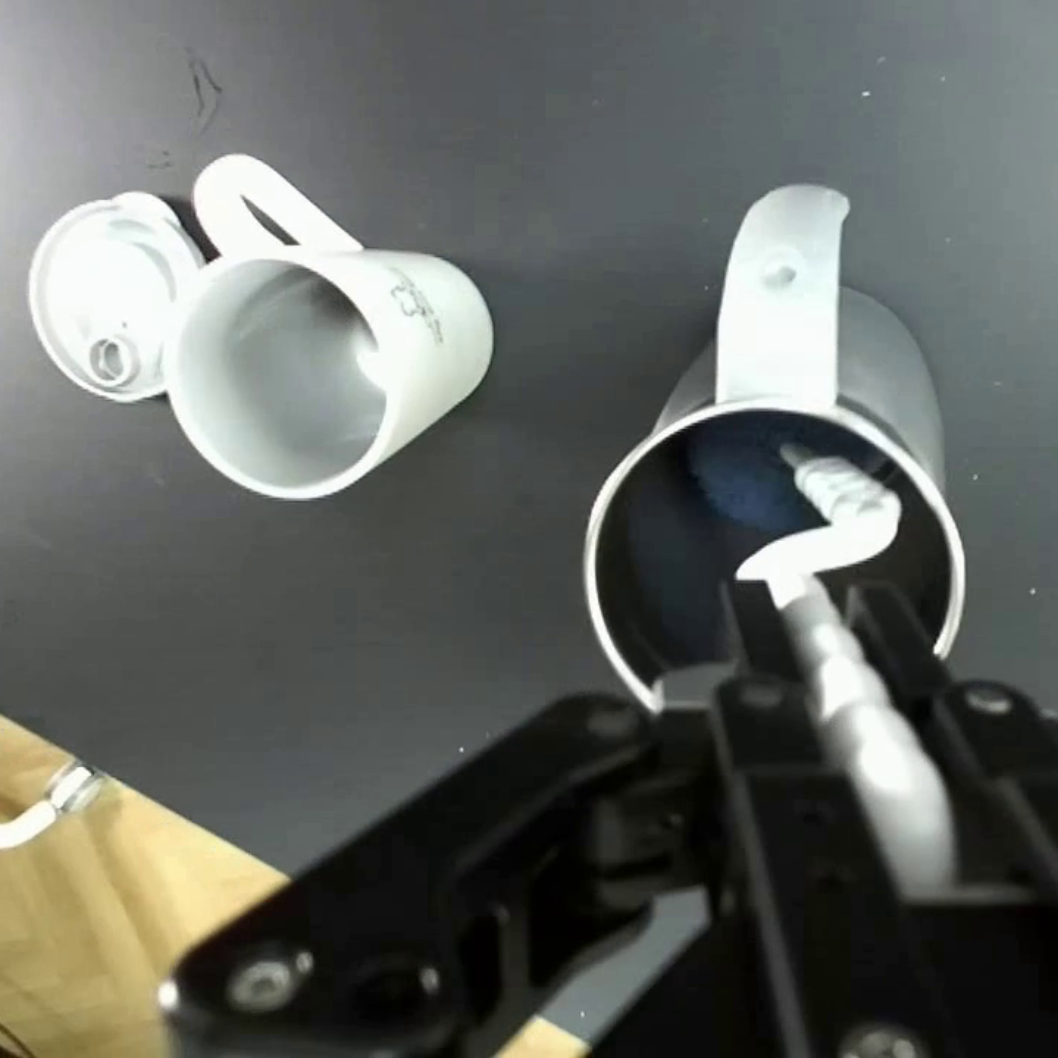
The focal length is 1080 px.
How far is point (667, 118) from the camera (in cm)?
43.4
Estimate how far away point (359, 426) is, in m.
0.447
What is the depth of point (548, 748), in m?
0.116
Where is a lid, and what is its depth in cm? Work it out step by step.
Location: (116, 266)
Endpoints: (80, 383), (139, 192)
Size in the image = √((139 − 80)² + (383 − 192)²) = 200 px
True size ≈ 9.2 cm
Depth = focal length × true size / size in the image = 1080 × 9.2 / 200 = 49.7 cm
